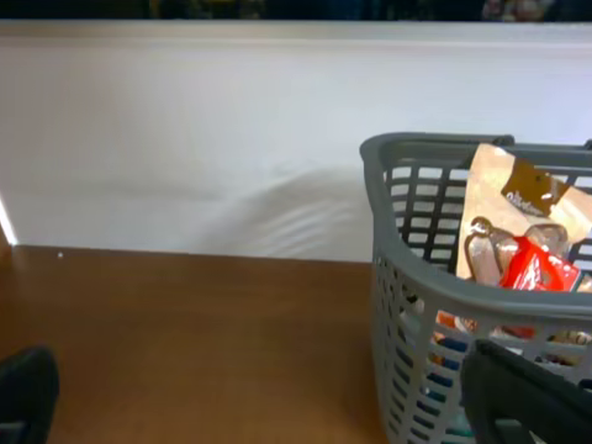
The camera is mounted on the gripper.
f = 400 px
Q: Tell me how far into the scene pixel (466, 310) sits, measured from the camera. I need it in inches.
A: About 10.3 in
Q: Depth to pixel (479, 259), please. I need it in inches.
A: About 16.5 in
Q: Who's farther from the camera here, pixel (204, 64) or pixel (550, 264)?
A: Pixel (204, 64)
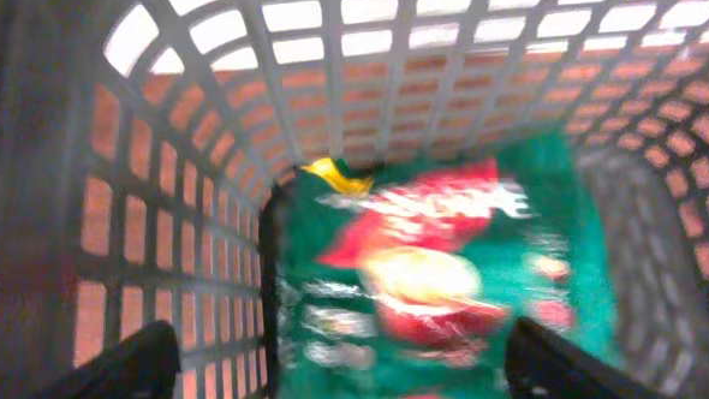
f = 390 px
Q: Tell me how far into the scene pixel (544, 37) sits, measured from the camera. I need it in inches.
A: About 8.9 in
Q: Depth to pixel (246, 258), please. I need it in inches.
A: About 11.1 in
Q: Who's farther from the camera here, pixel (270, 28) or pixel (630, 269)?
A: Pixel (630, 269)
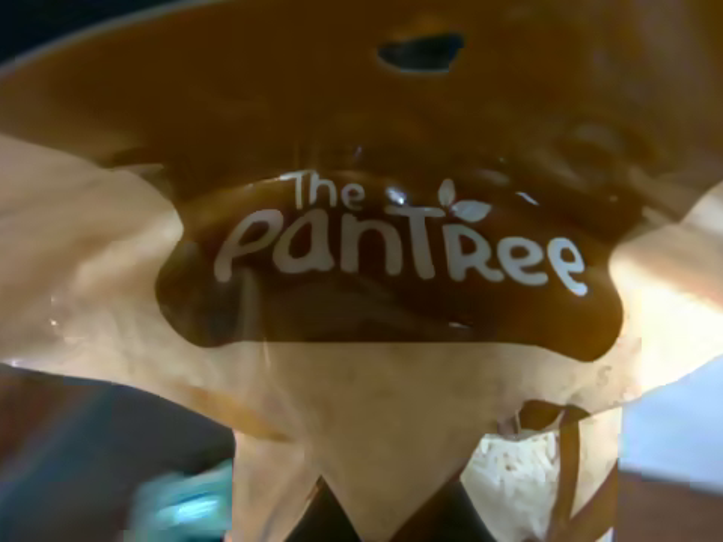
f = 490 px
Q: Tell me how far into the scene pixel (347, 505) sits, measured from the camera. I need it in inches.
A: About 2.5 in
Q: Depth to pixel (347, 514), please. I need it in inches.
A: About 2.4 in
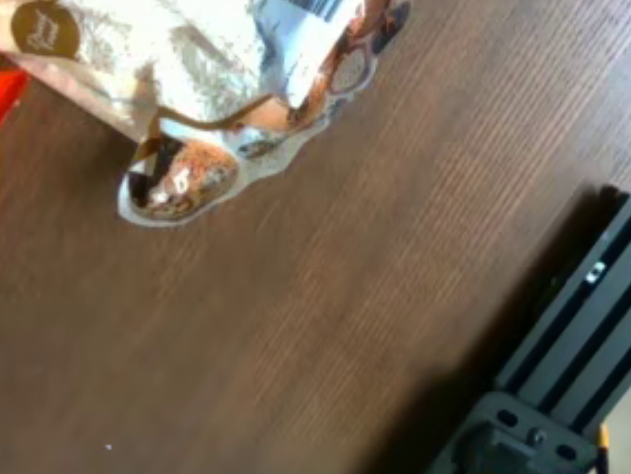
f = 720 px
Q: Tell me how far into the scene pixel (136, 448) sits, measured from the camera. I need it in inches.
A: About 13.5 in
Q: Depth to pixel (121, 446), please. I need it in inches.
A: About 13.5 in
